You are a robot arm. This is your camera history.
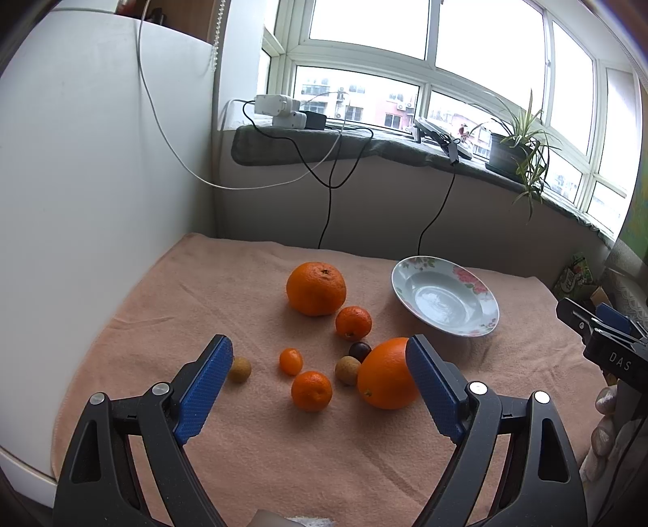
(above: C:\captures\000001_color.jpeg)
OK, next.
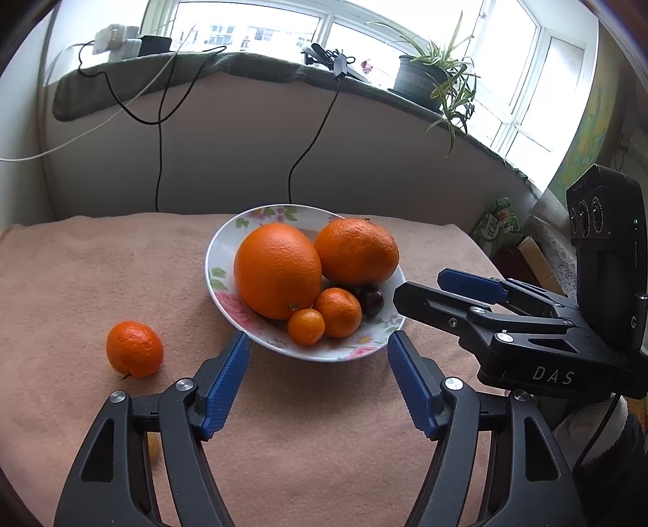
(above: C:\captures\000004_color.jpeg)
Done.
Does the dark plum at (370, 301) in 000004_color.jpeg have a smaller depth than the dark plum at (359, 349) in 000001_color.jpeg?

yes

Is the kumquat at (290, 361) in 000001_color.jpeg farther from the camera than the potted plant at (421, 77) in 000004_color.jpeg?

no

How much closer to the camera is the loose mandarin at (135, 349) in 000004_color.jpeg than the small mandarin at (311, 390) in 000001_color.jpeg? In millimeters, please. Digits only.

80

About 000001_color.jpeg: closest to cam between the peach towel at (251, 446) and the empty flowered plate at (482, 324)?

peach towel

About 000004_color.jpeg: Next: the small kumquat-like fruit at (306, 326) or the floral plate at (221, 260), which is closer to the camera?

small kumquat-like fruit

